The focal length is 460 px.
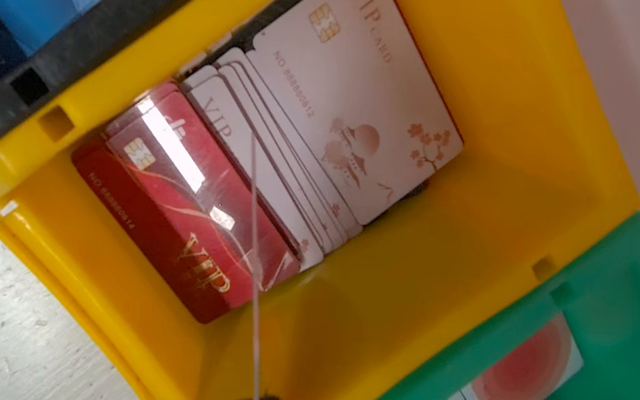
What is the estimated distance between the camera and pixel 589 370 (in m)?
0.241

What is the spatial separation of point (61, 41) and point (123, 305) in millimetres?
92

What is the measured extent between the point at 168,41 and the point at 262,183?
8.5cm

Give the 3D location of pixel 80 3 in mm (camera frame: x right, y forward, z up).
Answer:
(-80, 138, 61)

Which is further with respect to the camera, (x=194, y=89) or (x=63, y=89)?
(x=194, y=89)

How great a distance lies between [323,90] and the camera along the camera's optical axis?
0.176 metres

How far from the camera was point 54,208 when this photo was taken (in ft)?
0.479

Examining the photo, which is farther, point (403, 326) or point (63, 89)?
point (403, 326)

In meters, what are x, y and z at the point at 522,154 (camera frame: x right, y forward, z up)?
(0.069, 0.172, 0.016)

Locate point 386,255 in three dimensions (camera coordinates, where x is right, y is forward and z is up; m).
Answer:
(0.024, 0.184, -0.019)

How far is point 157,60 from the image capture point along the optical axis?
103 millimetres

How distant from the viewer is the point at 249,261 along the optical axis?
0.629ft

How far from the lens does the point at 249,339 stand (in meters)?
0.187

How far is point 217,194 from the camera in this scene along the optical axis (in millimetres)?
178

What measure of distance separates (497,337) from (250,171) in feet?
0.323

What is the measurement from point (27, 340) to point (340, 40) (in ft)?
0.593

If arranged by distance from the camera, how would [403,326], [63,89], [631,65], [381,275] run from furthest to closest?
[631,65], [381,275], [403,326], [63,89]

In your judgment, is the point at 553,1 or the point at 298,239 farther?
the point at 298,239

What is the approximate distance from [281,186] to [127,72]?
3.54 inches

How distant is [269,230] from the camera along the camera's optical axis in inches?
7.39

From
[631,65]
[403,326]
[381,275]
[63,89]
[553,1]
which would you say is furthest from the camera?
[631,65]

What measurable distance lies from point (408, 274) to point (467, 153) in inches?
2.45

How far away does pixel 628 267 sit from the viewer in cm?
15.9
